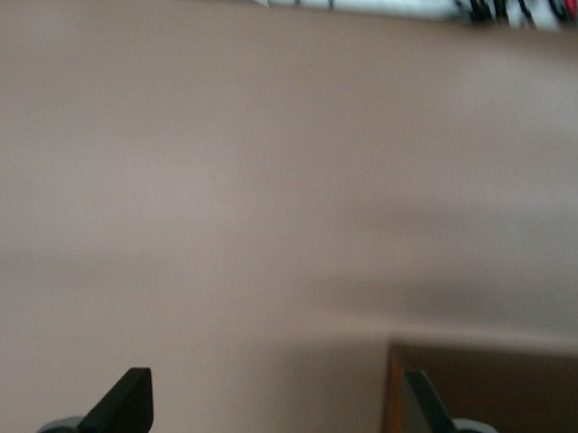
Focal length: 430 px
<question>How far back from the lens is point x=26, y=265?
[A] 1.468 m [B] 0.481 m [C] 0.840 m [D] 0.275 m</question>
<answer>B</answer>
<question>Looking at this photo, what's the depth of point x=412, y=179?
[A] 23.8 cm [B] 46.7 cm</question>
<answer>B</answer>
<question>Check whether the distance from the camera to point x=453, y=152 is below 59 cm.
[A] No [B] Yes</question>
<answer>B</answer>
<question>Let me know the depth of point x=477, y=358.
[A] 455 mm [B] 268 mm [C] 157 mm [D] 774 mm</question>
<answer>A</answer>
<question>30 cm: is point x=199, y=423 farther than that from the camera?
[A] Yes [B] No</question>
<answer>A</answer>
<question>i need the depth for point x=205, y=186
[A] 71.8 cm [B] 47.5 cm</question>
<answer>B</answer>
